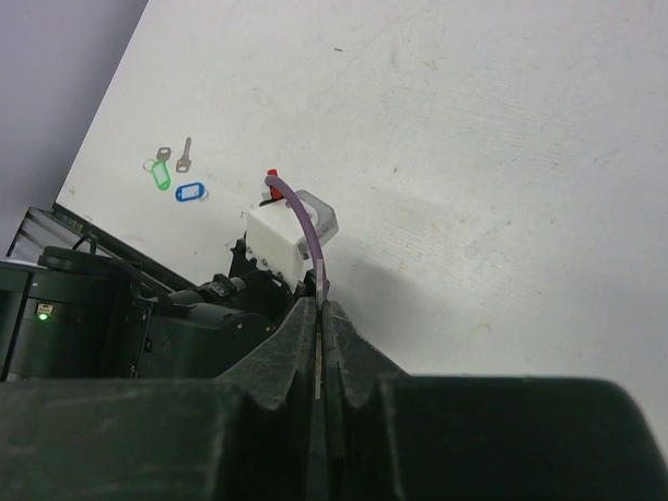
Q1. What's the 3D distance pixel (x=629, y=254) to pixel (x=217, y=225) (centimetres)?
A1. 45cm

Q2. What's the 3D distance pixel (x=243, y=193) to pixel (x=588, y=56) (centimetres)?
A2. 40cm

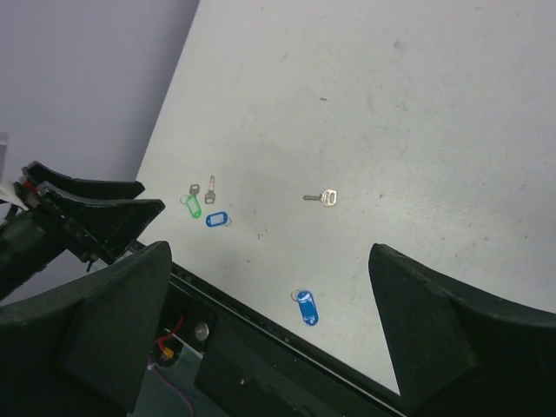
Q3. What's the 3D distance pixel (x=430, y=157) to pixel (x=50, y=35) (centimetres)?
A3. 67cm

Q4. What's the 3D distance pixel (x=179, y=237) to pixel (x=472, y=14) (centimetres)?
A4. 57cm

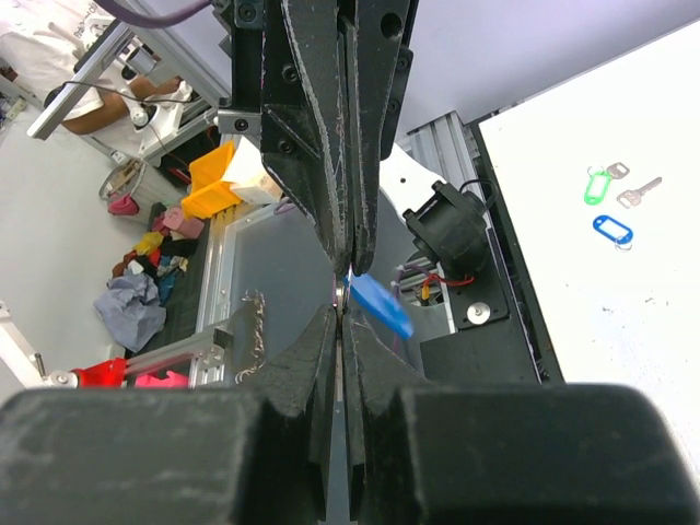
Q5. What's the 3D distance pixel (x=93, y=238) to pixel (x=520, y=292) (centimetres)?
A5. 253cm

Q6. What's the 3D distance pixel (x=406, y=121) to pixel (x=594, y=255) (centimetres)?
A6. 40cm

